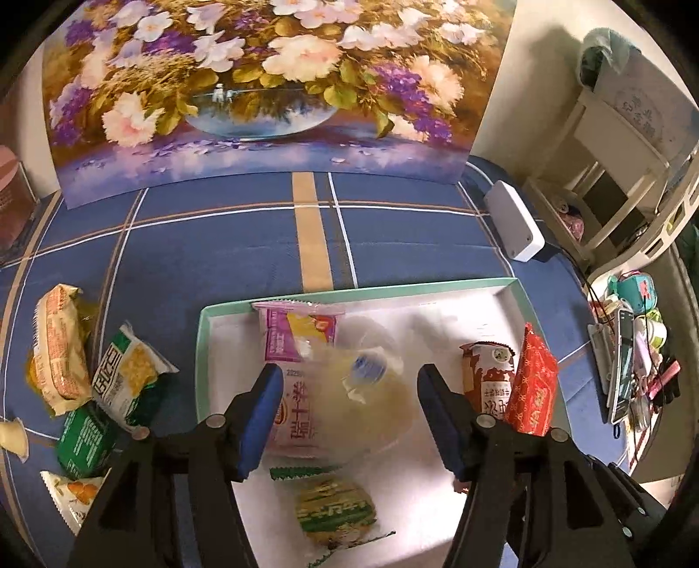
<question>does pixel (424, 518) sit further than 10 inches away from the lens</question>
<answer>No.</answer>
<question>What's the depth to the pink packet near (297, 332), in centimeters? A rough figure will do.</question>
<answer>16 centimeters.</answer>
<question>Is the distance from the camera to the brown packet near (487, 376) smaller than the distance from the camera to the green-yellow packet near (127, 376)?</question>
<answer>No.</answer>
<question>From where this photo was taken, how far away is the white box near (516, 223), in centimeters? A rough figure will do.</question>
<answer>29 centimeters.</answer>
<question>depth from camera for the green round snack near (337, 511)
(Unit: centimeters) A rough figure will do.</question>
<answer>12 centimeters.</answer>
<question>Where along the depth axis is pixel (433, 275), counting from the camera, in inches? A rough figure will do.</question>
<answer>10 inches.</answer>
